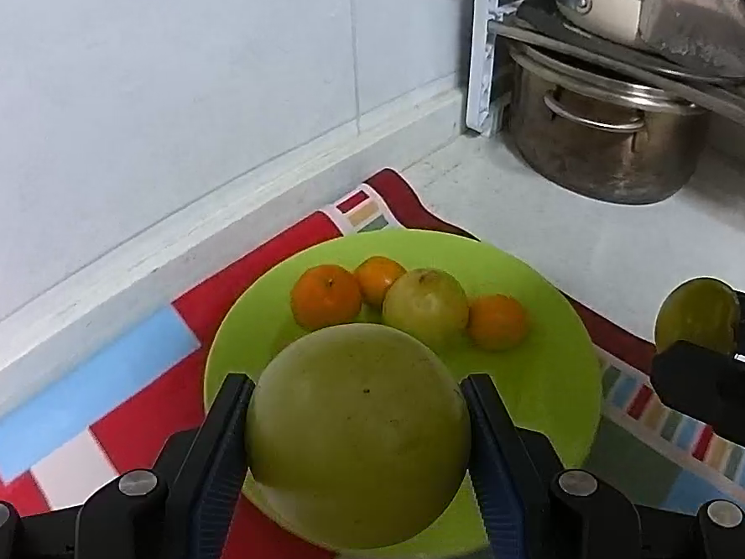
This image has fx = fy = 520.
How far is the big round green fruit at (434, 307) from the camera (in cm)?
27.9
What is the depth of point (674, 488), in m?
0.220
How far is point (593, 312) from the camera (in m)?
0.319
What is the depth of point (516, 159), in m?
0.463
